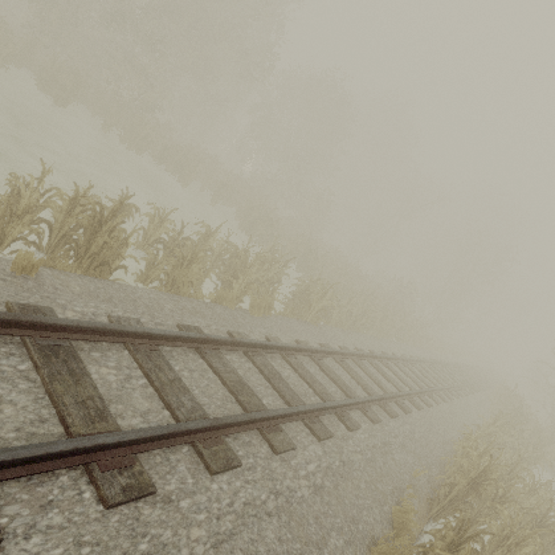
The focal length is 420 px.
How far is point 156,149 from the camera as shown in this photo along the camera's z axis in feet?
75.3

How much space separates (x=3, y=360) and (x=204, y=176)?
829 inches

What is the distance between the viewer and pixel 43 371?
3.96m

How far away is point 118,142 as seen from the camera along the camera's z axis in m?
21.7

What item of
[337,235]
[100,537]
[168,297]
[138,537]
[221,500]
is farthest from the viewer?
[337,235]

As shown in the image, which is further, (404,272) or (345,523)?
(404,272)

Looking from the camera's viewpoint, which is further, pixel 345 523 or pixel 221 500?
pixel 345 523

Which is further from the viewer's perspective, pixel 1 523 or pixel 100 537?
pixel 100 537

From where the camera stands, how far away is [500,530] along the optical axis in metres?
6.71

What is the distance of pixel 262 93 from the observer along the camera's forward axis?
113 ft

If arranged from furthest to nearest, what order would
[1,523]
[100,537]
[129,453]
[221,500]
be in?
[221,500]
[129,453]
[100,537]
[1,523]

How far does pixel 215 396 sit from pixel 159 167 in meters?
19.6

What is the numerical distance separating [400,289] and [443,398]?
15.8 m

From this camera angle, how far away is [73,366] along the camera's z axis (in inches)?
168

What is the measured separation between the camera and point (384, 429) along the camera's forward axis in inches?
333

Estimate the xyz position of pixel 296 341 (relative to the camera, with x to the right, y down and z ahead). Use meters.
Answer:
(0.44, 1.46, 9.56)

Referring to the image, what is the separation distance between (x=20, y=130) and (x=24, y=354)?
12409 millimetres

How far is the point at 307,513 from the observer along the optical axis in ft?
16.1

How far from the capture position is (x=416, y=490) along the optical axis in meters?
7.48

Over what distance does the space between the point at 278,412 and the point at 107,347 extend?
2354mm

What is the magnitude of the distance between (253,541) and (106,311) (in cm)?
333

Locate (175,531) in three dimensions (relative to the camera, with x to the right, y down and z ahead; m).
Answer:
(-0.84, 2.11, 3.47)

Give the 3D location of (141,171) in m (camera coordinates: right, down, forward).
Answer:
(-6.08, -4.72, 19.49)
